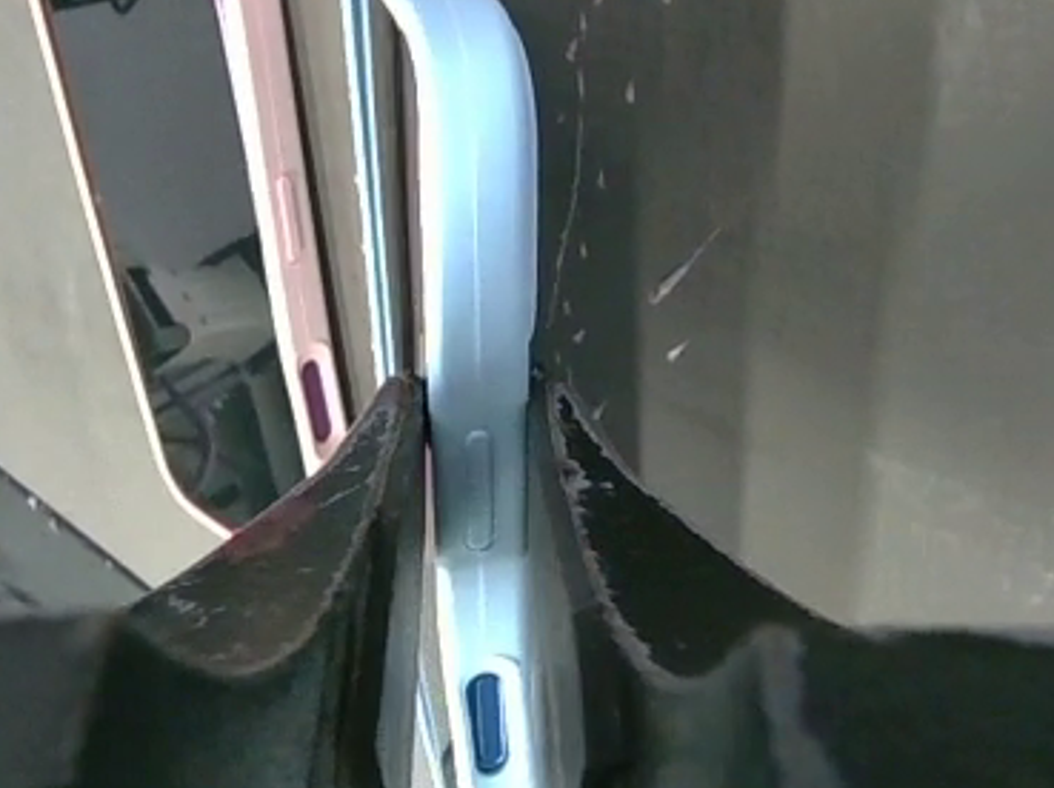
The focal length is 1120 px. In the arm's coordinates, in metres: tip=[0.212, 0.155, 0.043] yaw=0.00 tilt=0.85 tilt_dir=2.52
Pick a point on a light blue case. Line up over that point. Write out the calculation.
Light blue case: pixel (475, 109)
Spot straight below the gripper: (636, 311)
Gap right in the picture ≈ 0.006 m (measured parallel to the ground, though from here the point appears left of the landing spot)
Gap up in the picture ≈ 0.043 m
Picture right, in the arm's axes = (cos(yaw), sin(yaw)) = (cos(0.00), sin(0.00)) = (1.000, 0.000)
Picture up, in the arm's axes = (-sin(yaw), cos(yaw)) = (0.000, 1.000)
Move = gap right × picture right + gap up × picture up = 0.006 × (1.000, 0.000) + 0.043 × (0.000, 1.000) = (0.006, 0.043) m
New position = tip + move = (0.212, 0.155) + (0.006, 0.043) = (0.218, 0.198) m
Distance to move = √(0.006² + 0.043²) = 0.043 m
Already lined up (within 0.02 m)? 0.043 ≥ 0.02, so no
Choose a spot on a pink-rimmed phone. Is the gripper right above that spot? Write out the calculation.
Pink-rimmed phone: pixel (158, 1)
Spot straight below the gripper: (636, 311)
Gap right in the picture ≈ -0.103 m
Gap up in the picture ≈ 0.035 m
Picture right, in the arm's axes = (cos(yaw), sin(yaw)) = (cos(0.00), sin(0.00)) = (1.000, 0.000)
Picture up, in the arm's axes = (-sin(yaw), cos(yaw)) = (0.000, 1.000)
Move = gap right × picture right + gap up × picture up = -0.103 × (1.000, 0.000) + 0.035 × (0.000, 1.000) = (-0.103, 0.035) m
New position = tip + move = (0.212, 0.155) + (-0.103, 0.035) = (0.109, 0.190) m
Distance to move = √((-0.103)² + 0.035²) = 0.109 m
Lined up (within 0.02 m)? 0.109 ≥ 0.02, so no
